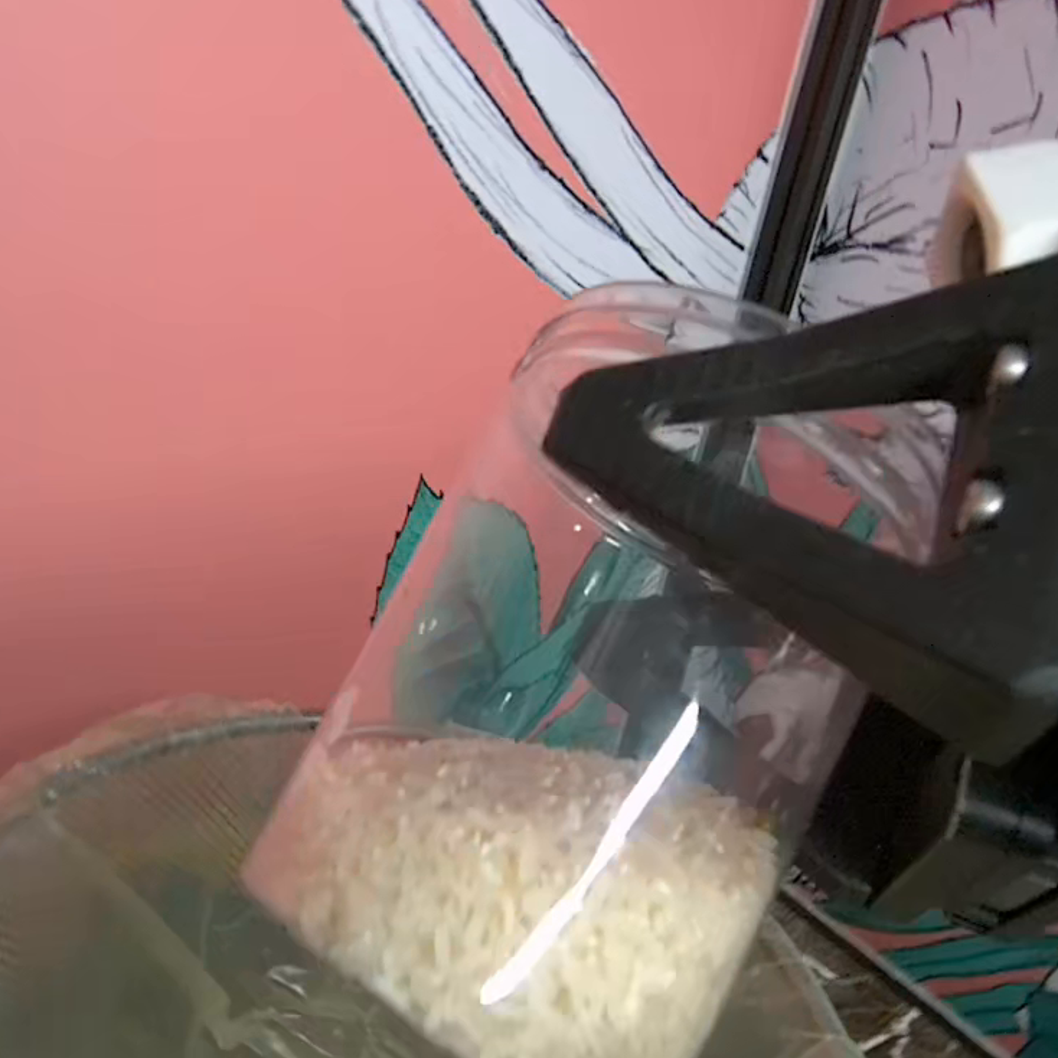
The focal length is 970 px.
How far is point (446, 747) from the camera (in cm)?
14.8
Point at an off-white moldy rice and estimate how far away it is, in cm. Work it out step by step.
Position in the image: (434, 841)
Opposite edges: (291, 786), (722, 1002)
Apparent size = √((722 − 291)² + (1002 − 786)²) = 482 px
Actual size ≈ 7.3 cm
Depth = focal length × actual size ÷ apparent size = 970 × 7.3 ÷ 482 = 14.7 cm
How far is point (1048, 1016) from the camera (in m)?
0.702
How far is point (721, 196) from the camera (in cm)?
71.7
